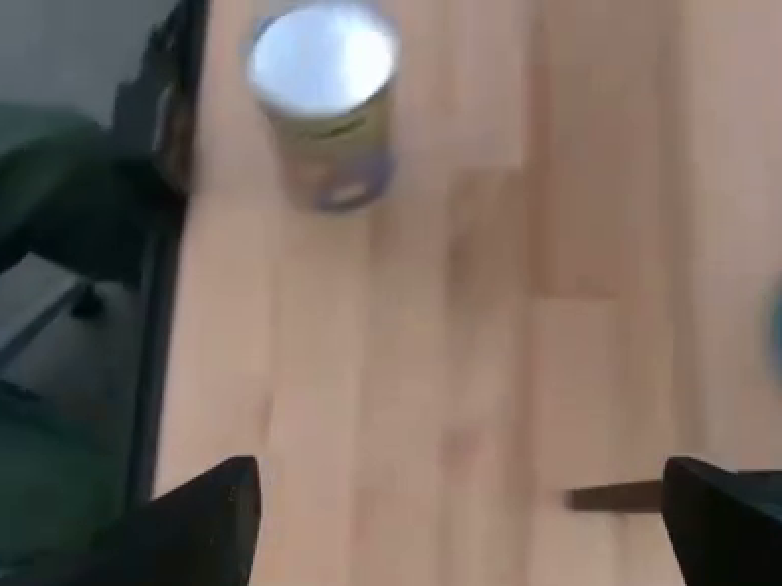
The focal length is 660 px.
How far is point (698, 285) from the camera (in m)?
0.374
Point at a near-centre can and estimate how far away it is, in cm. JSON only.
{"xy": [324, 71], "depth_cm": 28.7}
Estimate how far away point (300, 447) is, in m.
0.347
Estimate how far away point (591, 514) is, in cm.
34.6
